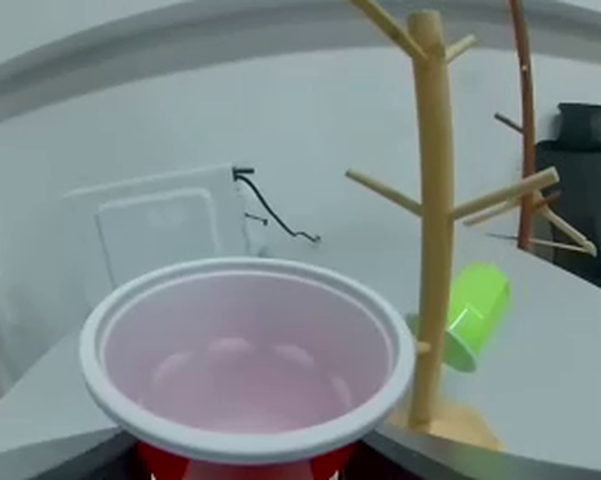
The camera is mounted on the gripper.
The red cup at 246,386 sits 9 centimetres from the camera.
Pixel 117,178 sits 101 centimetres from the camera.
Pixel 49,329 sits 111 centimetres from the camera.
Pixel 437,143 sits 20 centimetres from the camera.
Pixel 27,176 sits 97 centimetres from the camera.
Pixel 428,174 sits 20 centimetres from the camera.
